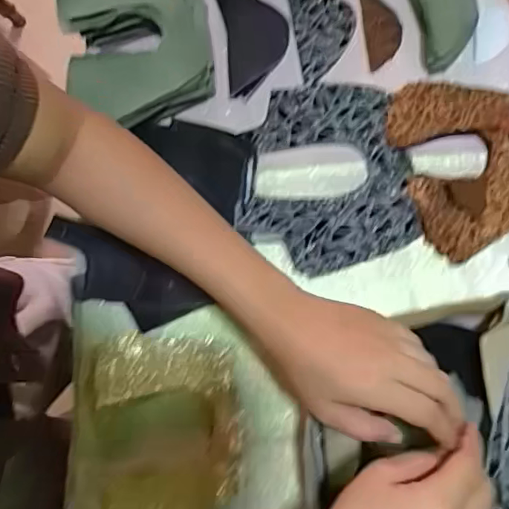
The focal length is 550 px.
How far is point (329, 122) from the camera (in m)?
0.538
